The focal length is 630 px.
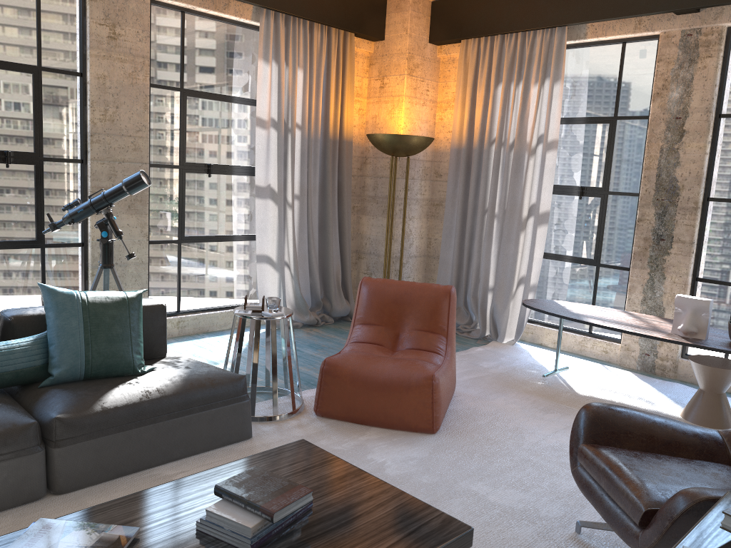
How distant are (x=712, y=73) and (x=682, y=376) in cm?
233

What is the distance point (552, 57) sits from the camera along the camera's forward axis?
551cm

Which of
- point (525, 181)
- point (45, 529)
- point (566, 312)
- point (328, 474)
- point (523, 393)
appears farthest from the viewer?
point (525, 181)

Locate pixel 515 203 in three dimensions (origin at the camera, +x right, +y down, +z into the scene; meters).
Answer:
(1.35, -0.64, 5.70)

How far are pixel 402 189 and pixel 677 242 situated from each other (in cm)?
258

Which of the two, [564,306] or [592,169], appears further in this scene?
[592,169]

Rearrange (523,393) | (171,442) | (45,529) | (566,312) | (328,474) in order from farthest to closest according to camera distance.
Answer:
(566,312)
(523,393)
(171,442)
(328,474)
(45,529)

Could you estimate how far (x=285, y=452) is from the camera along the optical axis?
102 inches

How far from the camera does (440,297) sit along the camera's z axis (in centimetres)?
418

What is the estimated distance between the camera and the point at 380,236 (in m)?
6.55

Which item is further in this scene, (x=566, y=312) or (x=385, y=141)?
(x=385, y=141)

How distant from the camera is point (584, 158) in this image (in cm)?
555

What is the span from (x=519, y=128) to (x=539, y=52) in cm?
66

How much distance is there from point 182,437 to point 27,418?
28.3 inches

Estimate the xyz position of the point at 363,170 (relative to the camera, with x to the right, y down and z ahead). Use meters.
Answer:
(-0.03, -1.09, 6.66)

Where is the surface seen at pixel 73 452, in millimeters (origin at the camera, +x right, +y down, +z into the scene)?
(-1272, 780, 2762)

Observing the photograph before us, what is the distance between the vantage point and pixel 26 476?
2.64 m

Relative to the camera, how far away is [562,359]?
17.5 ft

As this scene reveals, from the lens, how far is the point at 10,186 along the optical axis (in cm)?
441

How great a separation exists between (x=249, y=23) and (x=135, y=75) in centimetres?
118

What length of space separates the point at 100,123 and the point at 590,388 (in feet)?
13.5

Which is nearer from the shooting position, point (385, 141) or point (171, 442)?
point (171, 442)

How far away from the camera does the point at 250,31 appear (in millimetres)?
5563
